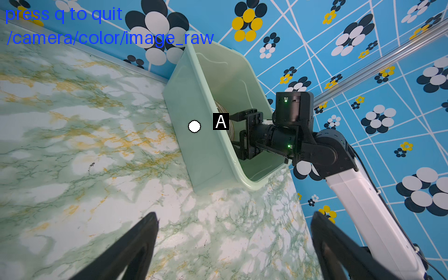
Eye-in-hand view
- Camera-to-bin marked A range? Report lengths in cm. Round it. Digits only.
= 35
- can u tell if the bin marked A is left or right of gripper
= left
